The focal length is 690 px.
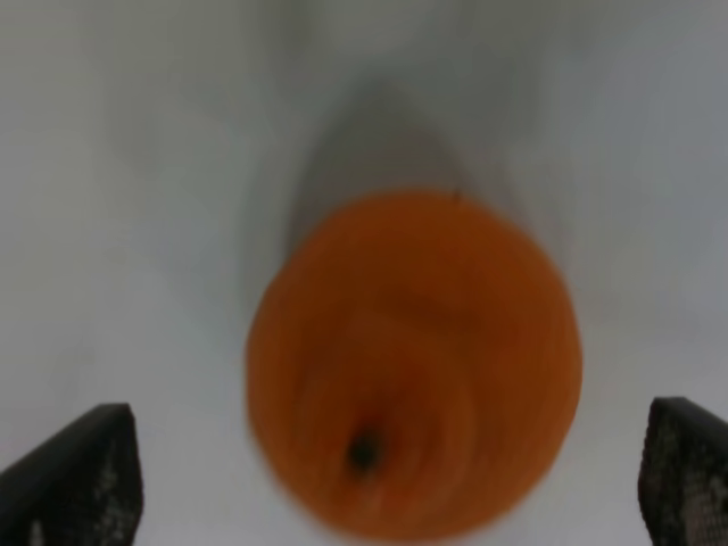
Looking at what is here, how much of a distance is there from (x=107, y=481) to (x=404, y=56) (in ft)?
0.44

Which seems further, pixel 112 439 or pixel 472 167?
pixel 472 167

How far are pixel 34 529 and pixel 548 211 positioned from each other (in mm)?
152

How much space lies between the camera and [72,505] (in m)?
0.09

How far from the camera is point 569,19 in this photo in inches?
7.44

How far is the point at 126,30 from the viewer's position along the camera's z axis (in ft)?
0.64

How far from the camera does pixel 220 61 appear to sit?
0.19 m

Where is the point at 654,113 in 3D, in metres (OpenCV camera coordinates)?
(0.079, -0.044, 0.192)

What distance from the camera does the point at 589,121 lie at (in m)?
0.19

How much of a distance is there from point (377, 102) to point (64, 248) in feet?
0.33

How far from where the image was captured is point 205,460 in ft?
0.69

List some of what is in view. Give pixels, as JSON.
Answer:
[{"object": "orange", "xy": [415, 364]}]

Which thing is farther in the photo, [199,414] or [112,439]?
[199,414]

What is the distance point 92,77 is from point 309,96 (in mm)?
61

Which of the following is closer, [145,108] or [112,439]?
[112,439]

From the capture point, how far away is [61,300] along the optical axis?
20.5 cm

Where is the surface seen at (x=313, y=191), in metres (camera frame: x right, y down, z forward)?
(-0.015, -0.024, 0.199)

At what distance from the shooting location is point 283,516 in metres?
0.21
